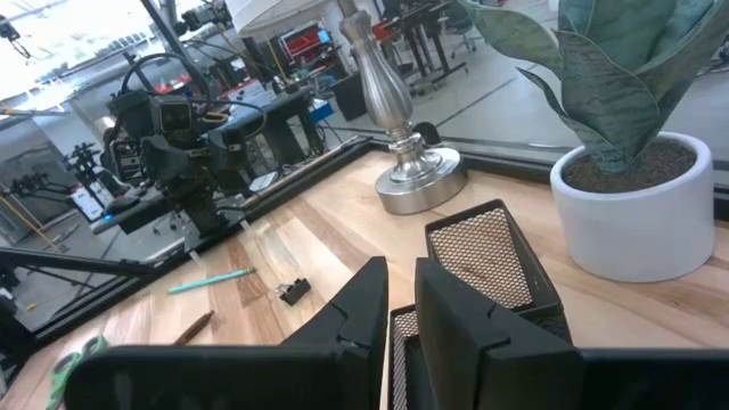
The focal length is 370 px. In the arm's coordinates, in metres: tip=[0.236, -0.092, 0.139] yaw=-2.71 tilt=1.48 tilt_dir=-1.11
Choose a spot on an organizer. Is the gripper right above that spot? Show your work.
Organizer: at (490, 256)
Going straight down, the gripper lands: below the picture
Error right in the picture ≈ 0.041 m
Error up in the picture ≈ 0.121 m
Picture right, in the arm's axes = (cos(yaw), sin(yaw)) = (cos(-2.71), sin(-2.71)) = (-0.908, -0.418)
Picture up, in the arm's axes = (-sin(yaw), cos(yaw)) = (0.418, -0.908)
Move = error right × picture right + error up × picture up = 0.041 × (-0.908, -0.418) + 0.121 × (0.418, -0.908) = (0.013, -0.127) m
Target = tip + move = (0.236, -0.092) + (0.013, -0.127) = (0.249, -0.219) m
Length of the move = √(0.013² + (-0.127)²) = 0.128 m
Lined up (within 0.02 m)? 0.128 ≥ 0.02, so no
